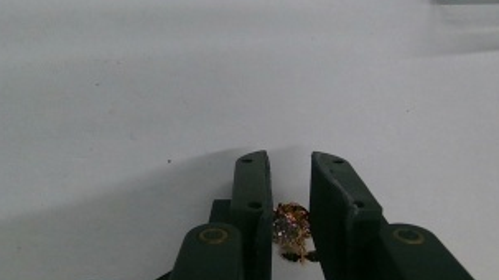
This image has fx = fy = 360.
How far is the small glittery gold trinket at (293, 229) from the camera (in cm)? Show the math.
Real size ≈ 1.6 cm
Opposite edges: (293, 203), (293, 261)
Apparent size = 261 - 203 = 58 px
Depth = focal length · real size / apparent size = 360 · 1.6 / 58 = 9.9 cm
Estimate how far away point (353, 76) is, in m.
0.136
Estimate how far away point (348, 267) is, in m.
0.080
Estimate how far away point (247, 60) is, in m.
0.121
